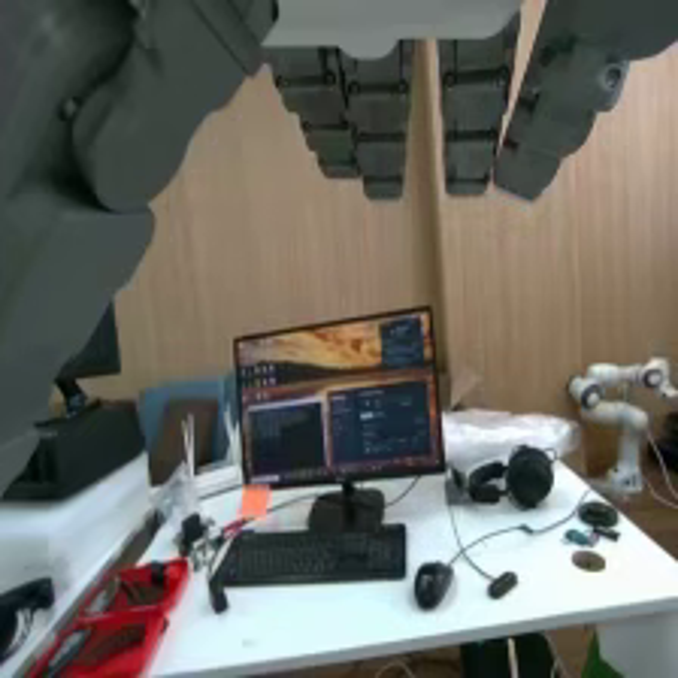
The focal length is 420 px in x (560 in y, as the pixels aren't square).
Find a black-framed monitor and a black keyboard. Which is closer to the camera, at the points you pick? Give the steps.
Black-framed monitor: at (352, 401), depth: about 105.8 cm
Black keyboard: at (252, 558), depth: about 95.5 cm
Depths: 95.5 < 105.8
Answer: black keyboard
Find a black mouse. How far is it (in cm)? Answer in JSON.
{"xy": [431, 582], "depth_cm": 77.3}
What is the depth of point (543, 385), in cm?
247.4
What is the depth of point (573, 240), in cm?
243.0
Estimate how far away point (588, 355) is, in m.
2.579
